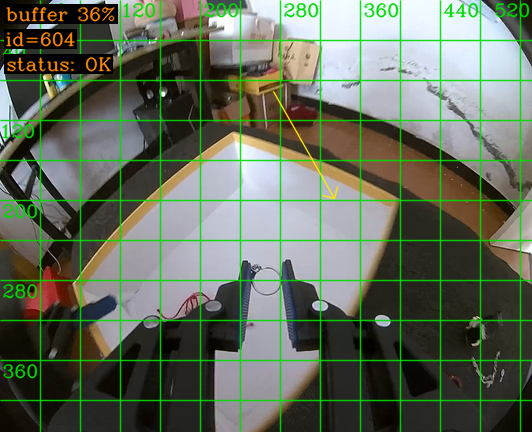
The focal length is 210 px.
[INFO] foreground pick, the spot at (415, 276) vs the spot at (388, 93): The spot at (415, 276).
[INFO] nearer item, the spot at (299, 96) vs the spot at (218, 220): The spot at (218, 220).
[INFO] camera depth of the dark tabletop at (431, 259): 24 cm.
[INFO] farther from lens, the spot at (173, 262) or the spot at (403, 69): The spot at (403, 69).
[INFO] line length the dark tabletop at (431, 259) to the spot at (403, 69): 129 cm.
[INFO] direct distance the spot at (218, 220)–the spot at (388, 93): 140 cm.
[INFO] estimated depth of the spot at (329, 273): 25 cm.
